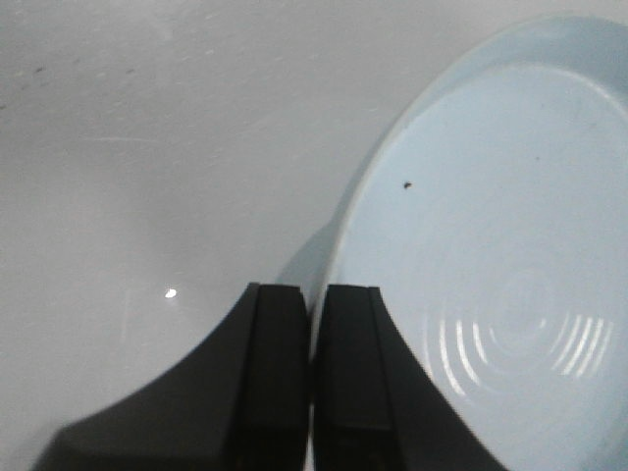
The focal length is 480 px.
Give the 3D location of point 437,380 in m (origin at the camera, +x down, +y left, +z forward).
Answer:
(0.051, -0.038, 0.150)

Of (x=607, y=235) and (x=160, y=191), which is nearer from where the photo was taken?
(x=607, y=235)

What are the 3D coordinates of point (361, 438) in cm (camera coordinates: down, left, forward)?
(3.3, -0.7, 7.0)

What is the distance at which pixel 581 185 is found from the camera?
0.161 m

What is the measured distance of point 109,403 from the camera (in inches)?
7.70

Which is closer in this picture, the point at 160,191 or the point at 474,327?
the point at 474,327

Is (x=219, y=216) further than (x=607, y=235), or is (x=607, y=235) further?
(x=219, y=216)

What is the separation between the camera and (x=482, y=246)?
150 mm

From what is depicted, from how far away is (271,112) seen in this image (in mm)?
208

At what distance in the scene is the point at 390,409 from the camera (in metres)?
0.075

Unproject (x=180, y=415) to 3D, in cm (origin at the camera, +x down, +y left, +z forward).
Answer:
(2.8, 1.9, 6.8)

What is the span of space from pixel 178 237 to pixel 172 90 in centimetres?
5.9

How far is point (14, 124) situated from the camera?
0.176 meters

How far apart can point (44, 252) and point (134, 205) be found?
36 mm

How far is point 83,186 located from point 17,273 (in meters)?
0.040

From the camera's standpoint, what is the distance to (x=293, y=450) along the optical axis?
0.074 meters

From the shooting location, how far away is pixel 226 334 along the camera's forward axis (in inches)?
3.63

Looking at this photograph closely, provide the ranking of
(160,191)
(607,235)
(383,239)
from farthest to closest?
(160,191) → (607,235) → (383,239)

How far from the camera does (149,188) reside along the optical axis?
0.194 meters

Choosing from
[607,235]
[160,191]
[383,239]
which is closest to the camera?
[383,239]

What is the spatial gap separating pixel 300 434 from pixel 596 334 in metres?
0.143

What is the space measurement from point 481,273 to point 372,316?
0.064 metres

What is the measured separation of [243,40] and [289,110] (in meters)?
0.034
